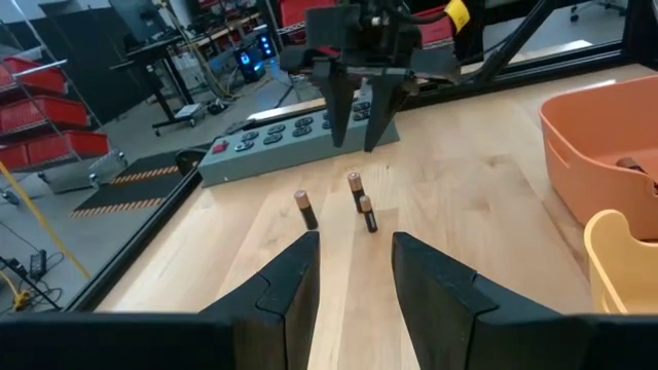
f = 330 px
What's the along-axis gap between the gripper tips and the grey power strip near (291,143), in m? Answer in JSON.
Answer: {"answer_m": 0.434}
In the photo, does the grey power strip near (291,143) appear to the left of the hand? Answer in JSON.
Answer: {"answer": true}
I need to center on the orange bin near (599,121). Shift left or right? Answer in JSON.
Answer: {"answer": "right"}
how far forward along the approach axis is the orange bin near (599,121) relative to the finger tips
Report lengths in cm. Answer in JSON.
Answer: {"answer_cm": 24.6}
